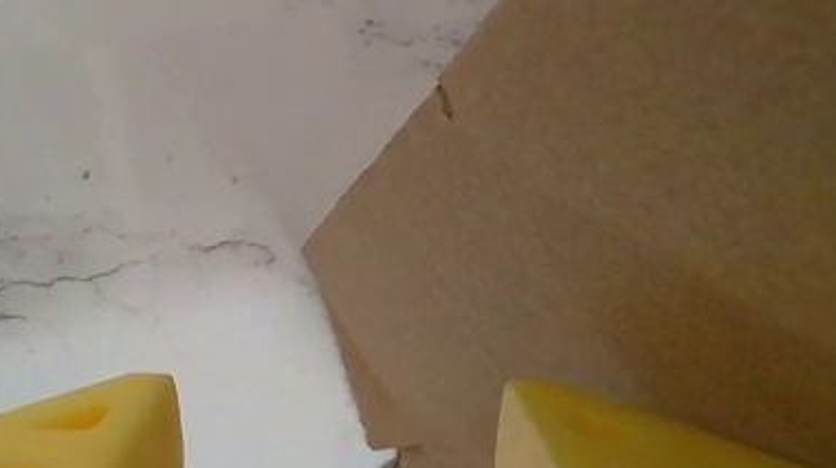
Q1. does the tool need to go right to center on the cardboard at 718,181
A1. yes

